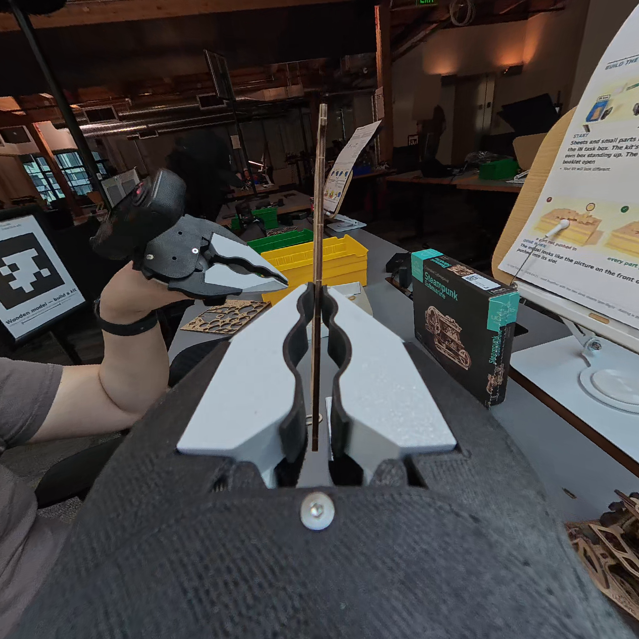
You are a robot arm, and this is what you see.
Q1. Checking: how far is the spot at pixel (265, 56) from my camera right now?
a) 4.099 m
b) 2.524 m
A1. a

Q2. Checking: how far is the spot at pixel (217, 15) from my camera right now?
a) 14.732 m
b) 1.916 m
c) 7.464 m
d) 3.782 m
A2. d

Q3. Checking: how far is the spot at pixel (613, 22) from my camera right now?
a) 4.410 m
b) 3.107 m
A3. b

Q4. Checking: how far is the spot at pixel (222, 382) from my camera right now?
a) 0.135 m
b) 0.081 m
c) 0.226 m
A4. b

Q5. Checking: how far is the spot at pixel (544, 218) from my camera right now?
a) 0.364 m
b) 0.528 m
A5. a

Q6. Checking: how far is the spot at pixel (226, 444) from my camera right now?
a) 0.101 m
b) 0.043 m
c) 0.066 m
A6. c

